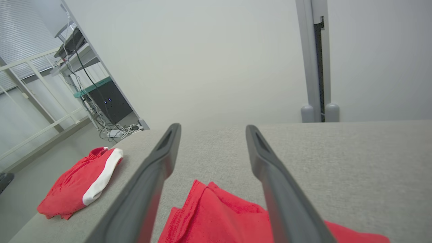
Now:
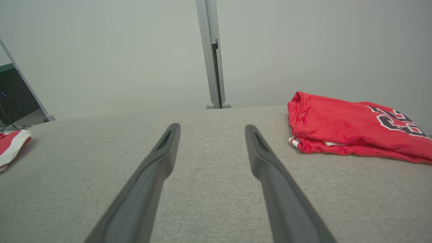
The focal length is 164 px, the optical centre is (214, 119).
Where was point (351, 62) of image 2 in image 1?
out of view
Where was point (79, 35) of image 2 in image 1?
[159, 44]
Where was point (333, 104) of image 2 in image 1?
out of view
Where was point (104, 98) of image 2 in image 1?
[183, 103]
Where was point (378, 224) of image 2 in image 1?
out of view
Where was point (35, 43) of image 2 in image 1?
[124, 56]
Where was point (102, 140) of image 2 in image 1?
[189, 172]
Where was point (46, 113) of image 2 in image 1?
[138, 117]
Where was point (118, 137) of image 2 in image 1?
[207, 170]
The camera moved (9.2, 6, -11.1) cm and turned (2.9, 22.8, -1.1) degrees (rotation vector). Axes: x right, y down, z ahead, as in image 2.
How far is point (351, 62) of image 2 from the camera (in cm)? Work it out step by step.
Match in image 1: out of view, so can't triangulate
Depth by eye: about 56.5 cm
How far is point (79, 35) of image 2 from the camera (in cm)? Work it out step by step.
Match in image 1: (159, 44)
Lens distortion: too large to triangulate
Depth by eye: about 65.7 cm
